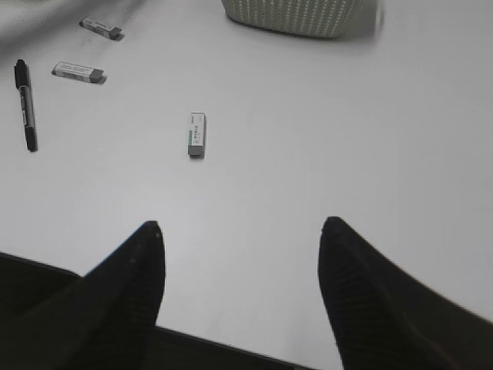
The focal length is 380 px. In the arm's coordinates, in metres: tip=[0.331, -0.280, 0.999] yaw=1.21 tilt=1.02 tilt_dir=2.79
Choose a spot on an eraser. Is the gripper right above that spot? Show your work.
Eraser: pixel (64, 69)
Where the gripper would land: (245, 355)
Error right in the picture ≈ -0.206 m
Error up in the picture ≈ 0.305 m
Picture right, in the arm's axes = (cos(yaw), sin(yaw)) = (cos(1.21), sin(1.21)) = (0.353, 0.936)
Picture up, in the arm's axes = (-sin(yaw), cos(yaw)) = (-0.936, 0.353)
Move = error right · picture right + error up · picture up = -0.206 · (0.353, 0.936) + 0.305 · (-0.936, 0.353) = (-0.358, -0.085) m
Goal = tip + move = (0.331, -0.280) + (-0.358, -0.085) = (-0.027, -0.365) m
Distance to move = √((-0.358)² + (-0.085)²) = 0.368 m
Lined up (within 0.02 m)? 0.368 ≥ 0.02, so no
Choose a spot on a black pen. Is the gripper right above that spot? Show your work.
Black pen: pixel (23, 84)
Where the gripper would land: (245, 355)
Error right in the picture ≈ -0.246 m
Error up in the picture ≈ 0.281 m
Picture right, in the arm's axes = (cos(yaw), sin(yaw)) = (cos(1.21), sin(1.21)) = (0.353, 0.936)
Picture up, in the arm's axes = (-sin(yaw), cos(yaw)) = (-0.936, 0.353)
Move = error right · picture right + error up · picture up = -0.246 · (0.353, 0.936) + 0.281 · (-0.936, 0.353) = (-0.350, -0.131) m
Goal = tip + move = (0.331, -0.280) + (-0.350, -0.131) = (-0.019, -0.411) m
Distance to move = √((-0.350)² + (-0.131)²) = 0.374 m
Lined up (within 0.02 m)? 0.374 ≥ 0.02, so no
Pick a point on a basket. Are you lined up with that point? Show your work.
Basket: pixel (316, 18)
Where the gripper would land: (245, 355)
Error right in the picture ≈ 0.096 m
Error up in the picture ≈ 0.379 m
Picture right, in the arm's axes = (cos(yaw), sin(yaw)) = (cos(1.21), sin(1.21)) = (0.353, 0.936)
Picture up, in the arm's axes = (-sin(yaw), cos(yaw)) = (-0.936, 0.353)
Move = error right · picture right + error up · picture up = 0.096 · (0.353, 0.936) + 0.379 · (-0.936, 0.353) = (-0.321, 0.224) m
Goal = tip + move = (0.331, -0.280) + (-0.321, 0.224) = (0.010, -0.056) m
Distance to move = √((-0.321)² + 0.224²) = 0.391 m
Lined up (within 0.02 m)? 0.391 ≥ 0.02, so no
